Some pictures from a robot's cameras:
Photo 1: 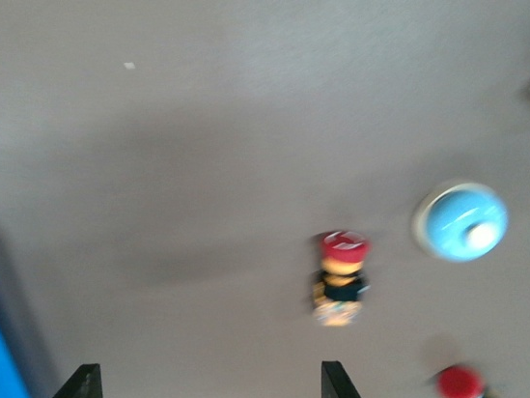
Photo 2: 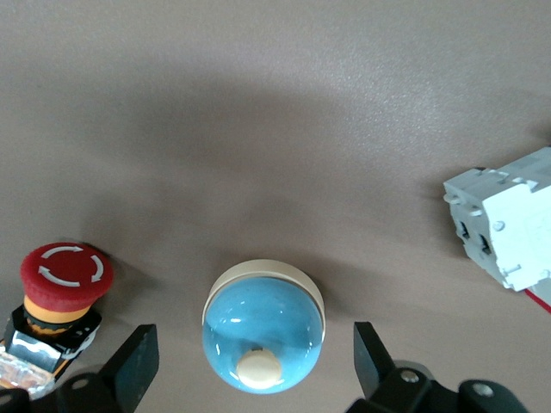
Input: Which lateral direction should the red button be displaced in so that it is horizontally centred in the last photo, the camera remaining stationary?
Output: right
